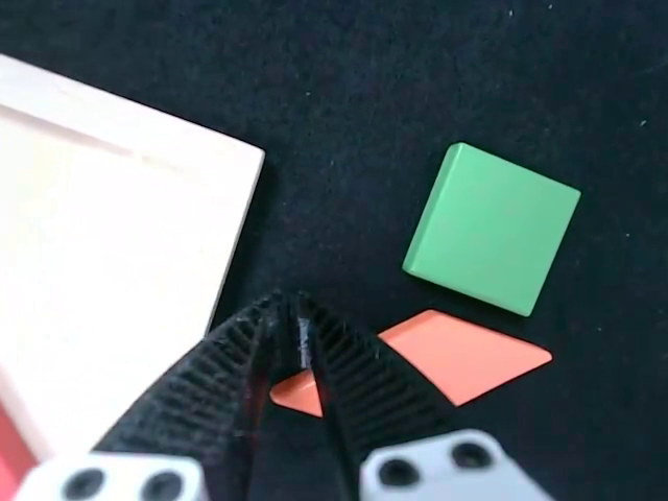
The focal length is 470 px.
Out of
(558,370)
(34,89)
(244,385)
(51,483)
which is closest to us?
(51,483)

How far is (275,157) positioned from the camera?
12.3 centimetres

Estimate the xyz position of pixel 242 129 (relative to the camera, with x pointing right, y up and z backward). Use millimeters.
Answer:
(-22, 29, -122)

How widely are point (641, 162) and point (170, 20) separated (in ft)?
0.434

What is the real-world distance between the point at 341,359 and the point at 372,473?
0.105ft

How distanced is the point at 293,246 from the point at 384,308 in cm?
3.0

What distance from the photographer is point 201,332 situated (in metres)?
0.124

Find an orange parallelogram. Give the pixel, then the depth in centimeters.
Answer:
(463,354), 12.6 centimeters

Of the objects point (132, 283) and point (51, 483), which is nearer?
point (51, 483)

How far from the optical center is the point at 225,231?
123 mm

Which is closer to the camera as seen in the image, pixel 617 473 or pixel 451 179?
pixel 451 179

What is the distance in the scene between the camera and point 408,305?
132 mm

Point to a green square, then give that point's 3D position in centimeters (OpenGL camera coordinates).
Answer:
(492, 227), at (4.2, 0.4, -12.2)

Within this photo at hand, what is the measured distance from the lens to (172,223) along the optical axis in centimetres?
12.2

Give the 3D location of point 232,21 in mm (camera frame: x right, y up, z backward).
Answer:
(-24, 55, -119)

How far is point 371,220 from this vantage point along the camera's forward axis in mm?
128

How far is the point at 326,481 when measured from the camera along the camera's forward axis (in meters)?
0.135

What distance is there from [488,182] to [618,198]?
4.3cm

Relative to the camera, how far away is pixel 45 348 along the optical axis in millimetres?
123
